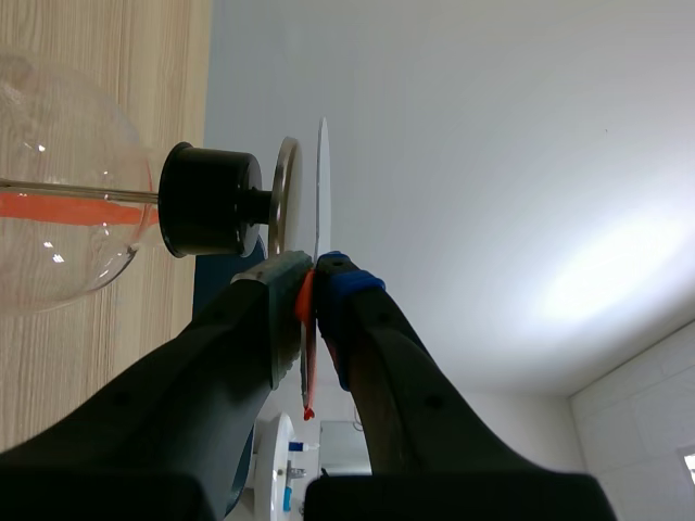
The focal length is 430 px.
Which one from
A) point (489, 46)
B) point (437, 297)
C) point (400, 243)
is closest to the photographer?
point (489, 46)

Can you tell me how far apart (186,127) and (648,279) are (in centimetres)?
177.9

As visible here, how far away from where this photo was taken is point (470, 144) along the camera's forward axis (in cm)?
114.6

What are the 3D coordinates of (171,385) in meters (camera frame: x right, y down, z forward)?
(-0.029, 0.020, 0.067)

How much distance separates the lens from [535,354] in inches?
86.67

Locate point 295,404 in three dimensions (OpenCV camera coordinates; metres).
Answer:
(-0.358, 0.902, 2.610)

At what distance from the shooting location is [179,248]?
14.3 cm

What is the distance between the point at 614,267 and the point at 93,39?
1.737 metres

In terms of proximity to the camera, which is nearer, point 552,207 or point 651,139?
point 651,139

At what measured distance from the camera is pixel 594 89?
3.304 ft

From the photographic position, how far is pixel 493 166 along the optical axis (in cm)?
120.5

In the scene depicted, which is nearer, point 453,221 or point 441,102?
point 441,102

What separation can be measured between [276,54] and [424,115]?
1.265 feet

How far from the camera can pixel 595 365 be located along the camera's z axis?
2.278 meters

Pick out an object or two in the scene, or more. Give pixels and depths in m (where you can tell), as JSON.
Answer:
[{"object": "white disc", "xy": [323, 185]}, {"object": "black stopper", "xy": [206, 201], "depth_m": 0.132}, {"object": "metal plate", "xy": [286, 185], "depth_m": 0.127}]

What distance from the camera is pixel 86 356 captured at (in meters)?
0.296

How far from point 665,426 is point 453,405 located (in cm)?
248.8

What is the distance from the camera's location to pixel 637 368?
84.00 inches
